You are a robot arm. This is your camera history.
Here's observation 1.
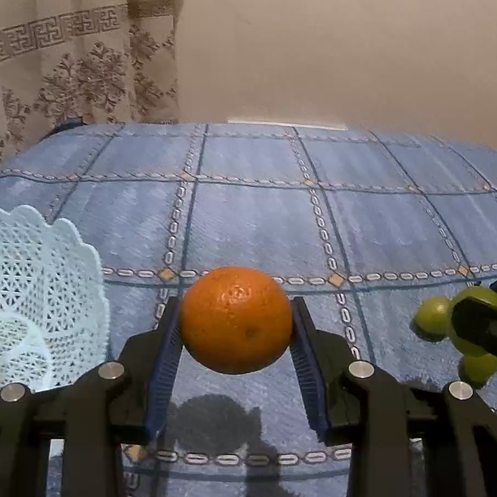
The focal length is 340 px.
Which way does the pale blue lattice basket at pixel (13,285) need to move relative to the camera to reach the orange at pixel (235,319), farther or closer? Closer
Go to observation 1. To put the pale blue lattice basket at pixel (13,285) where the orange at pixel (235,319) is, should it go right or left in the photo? Right
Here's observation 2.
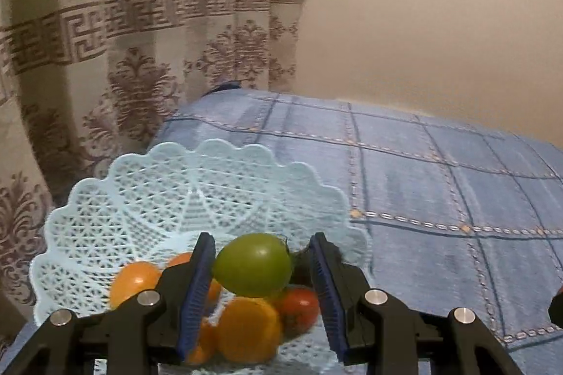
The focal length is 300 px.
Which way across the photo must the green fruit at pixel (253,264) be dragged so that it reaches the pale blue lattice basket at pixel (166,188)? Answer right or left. Left
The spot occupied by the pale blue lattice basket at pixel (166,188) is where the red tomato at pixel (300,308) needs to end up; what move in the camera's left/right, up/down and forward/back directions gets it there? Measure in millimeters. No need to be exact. Left: 104 millimetres, then up: 59 millimetres, then forward: 98 millimetres
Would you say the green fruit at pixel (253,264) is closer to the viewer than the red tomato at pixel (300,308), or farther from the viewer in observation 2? Closer
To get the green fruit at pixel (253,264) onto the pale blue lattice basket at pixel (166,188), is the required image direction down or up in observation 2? Up
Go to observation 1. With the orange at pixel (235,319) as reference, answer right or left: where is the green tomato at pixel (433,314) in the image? Right
